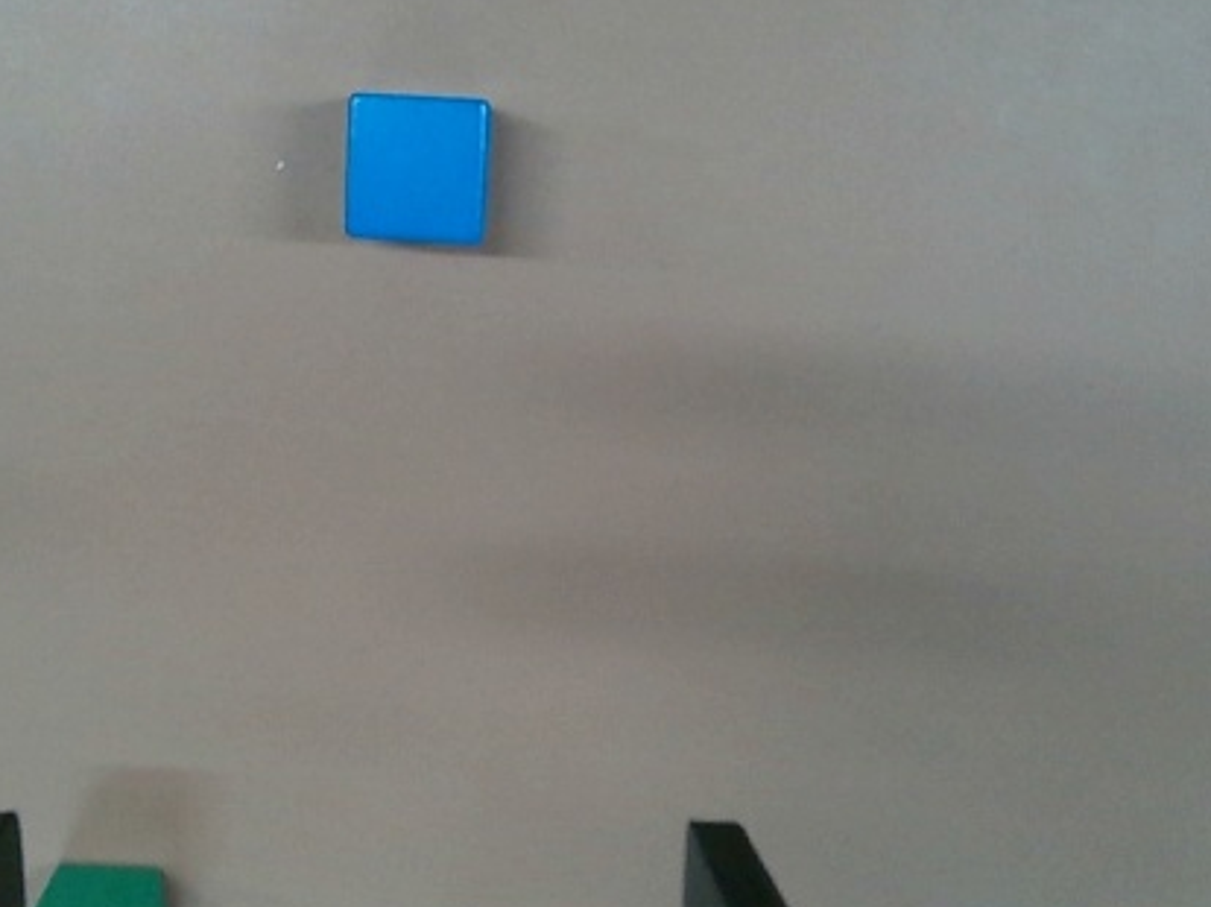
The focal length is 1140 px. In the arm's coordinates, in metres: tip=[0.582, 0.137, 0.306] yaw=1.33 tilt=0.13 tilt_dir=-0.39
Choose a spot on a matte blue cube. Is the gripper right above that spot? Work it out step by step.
Matte blue cube: at (416, 147)
Where the gripper would land: (420, 402)
Error right in the image ~ 0.002 m
Error up in the image ~ 0.101 m
Image right, in the arm's axes = (cos(yaw), sin(yaw)) = (cos(1.33), sin(1.33)) = (0.238, 0.971)
Image up, in the arm's axes = (-sin(yaw), cos(yaw)) = (-0.971, 0.238)
Move = error right * image right + error up * image up = 0.002 * (0.238, 0.971) + 0.101 * (-0.971, 0.238) = (-0.098, 0.026) m
Goal = tip + move = (0.582, 0.137) + (-0.098, 0.026) = (0.484, 0.163) m
Length of the move = sqrt((-0.098)**2 + 0.026**2) = 0.101 m
Lined up (within 0.02 m)? 0.101 >= 0.02, so no
